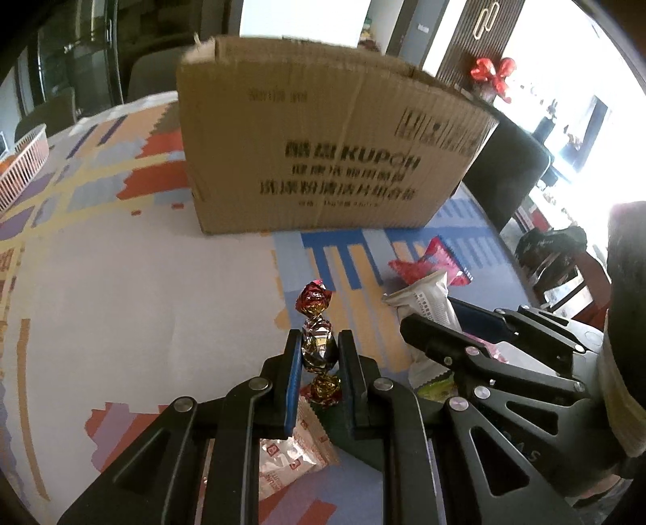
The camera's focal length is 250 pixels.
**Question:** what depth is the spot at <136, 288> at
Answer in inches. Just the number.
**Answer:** 6.5

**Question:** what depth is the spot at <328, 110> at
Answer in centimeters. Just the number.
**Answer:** 12.2

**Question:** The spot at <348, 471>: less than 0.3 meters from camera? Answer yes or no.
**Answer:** yes

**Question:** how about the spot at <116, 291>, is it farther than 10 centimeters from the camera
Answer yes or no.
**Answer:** yes

